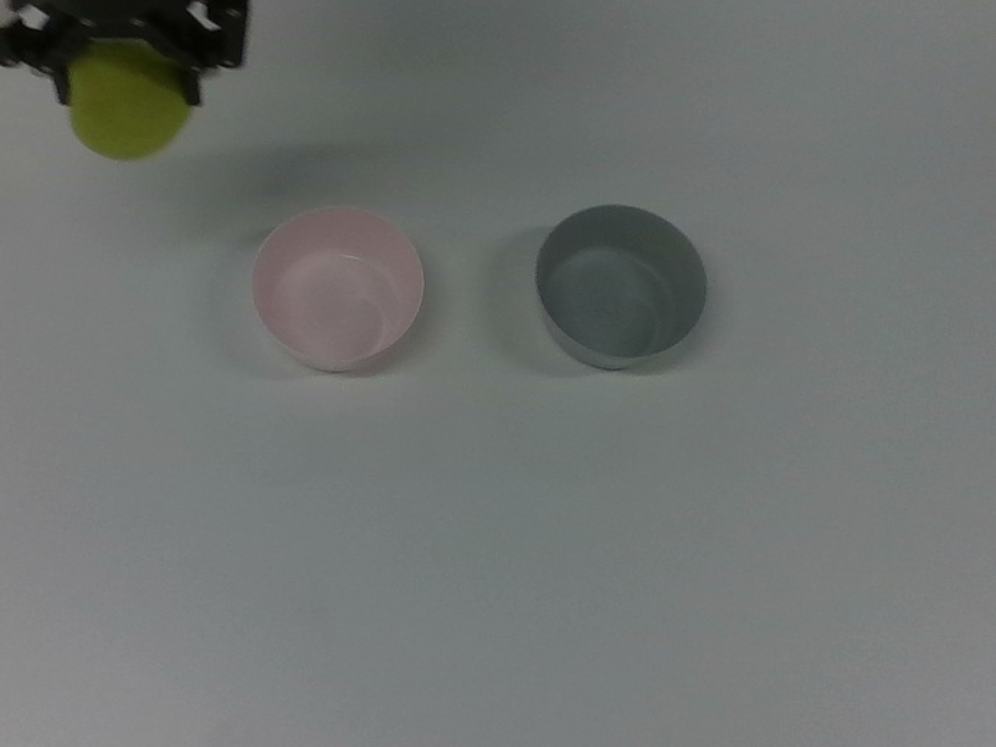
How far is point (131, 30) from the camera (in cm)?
66.8
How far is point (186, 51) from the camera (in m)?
0.697
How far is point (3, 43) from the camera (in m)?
0.686
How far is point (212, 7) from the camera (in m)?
0.678
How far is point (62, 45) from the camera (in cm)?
68.2
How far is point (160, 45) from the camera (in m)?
0.686
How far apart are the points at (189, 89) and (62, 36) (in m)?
0.088
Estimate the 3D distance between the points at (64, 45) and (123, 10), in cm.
7.2
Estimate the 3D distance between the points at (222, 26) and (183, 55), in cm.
3.6
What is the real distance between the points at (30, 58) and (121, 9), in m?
0.111
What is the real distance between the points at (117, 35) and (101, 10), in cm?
6.4
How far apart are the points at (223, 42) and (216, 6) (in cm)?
2.4
